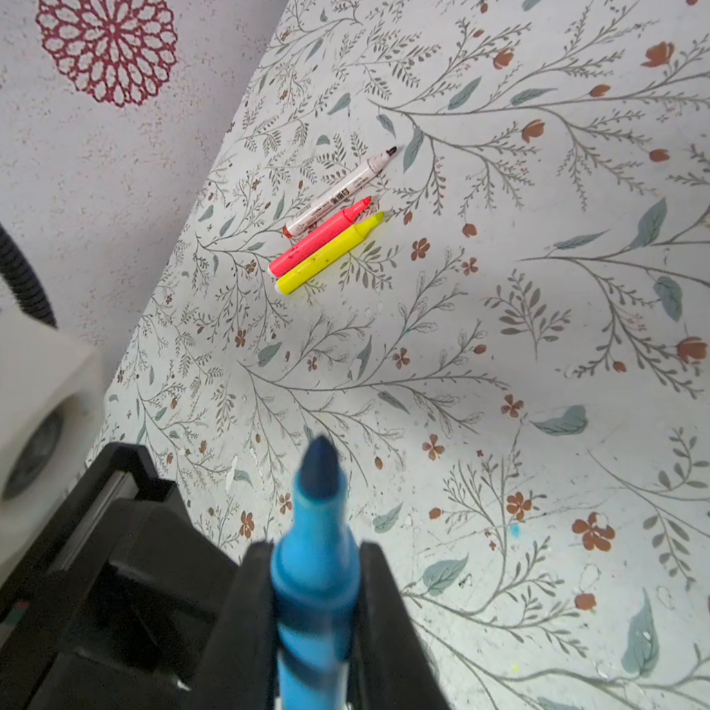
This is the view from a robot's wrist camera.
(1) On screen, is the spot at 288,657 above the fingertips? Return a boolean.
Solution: false
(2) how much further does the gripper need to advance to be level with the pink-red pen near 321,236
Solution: roughly 0.334 meters
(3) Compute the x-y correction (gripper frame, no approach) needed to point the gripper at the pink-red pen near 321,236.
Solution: right by 0.009 meters; down by 0.047 meters
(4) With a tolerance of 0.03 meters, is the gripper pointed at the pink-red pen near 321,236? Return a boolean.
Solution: false
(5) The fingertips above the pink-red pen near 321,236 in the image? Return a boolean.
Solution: false
